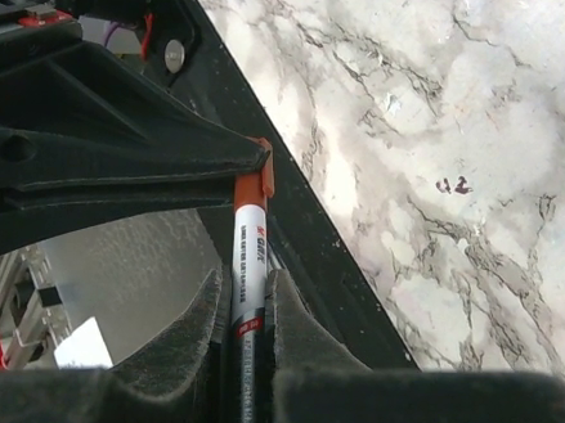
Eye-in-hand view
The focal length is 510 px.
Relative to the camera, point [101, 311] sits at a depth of 651 millimetres.
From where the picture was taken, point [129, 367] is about 76 millimetres away.
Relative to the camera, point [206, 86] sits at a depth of 445 millimetres.
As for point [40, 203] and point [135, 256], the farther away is point [135, 256].
